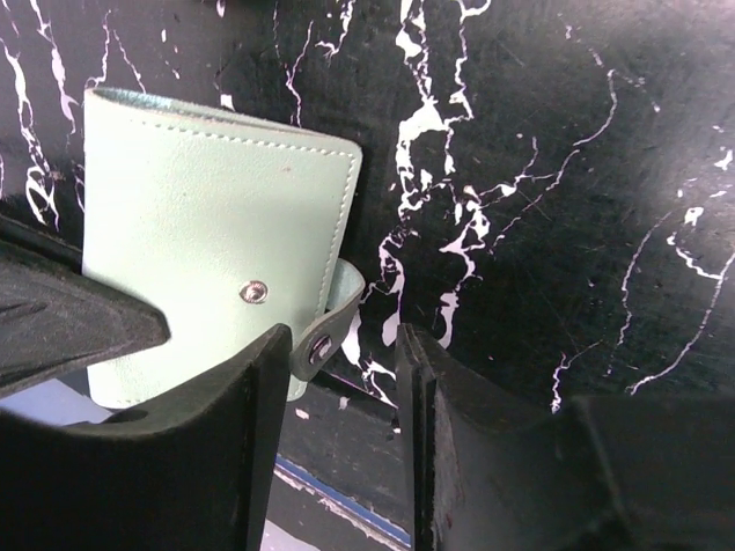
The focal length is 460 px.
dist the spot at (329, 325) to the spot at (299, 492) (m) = 0.133
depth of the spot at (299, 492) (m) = 0.235
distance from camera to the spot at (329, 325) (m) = 0.148
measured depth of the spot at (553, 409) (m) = 0.147
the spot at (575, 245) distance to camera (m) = 0.124
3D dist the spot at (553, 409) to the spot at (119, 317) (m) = 0.141
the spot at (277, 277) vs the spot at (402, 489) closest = spot at (277, 277)
